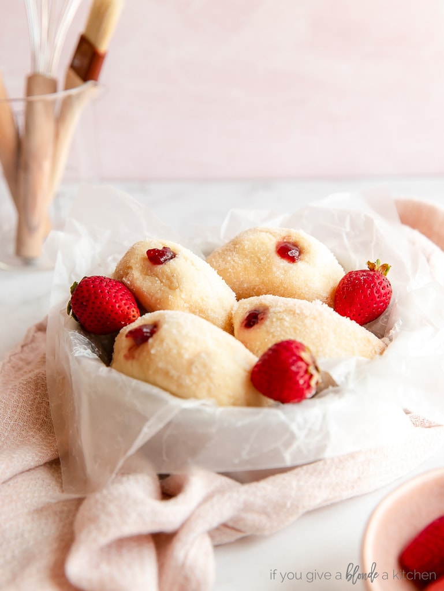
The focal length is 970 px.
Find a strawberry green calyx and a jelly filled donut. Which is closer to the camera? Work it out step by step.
Strawberry green calyx: pixel (69, 303), depth ≈ 53.1 cm
Jelly filled donut: pixel (187, 359), depth ≈ 46.8 cm
Depths: 46.8 < 53.1
Closer: jelly filled donut
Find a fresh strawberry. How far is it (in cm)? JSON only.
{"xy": [102, 305], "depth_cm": 51.0}
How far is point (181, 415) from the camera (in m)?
0.453
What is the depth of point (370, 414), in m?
0.468
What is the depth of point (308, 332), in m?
0.492
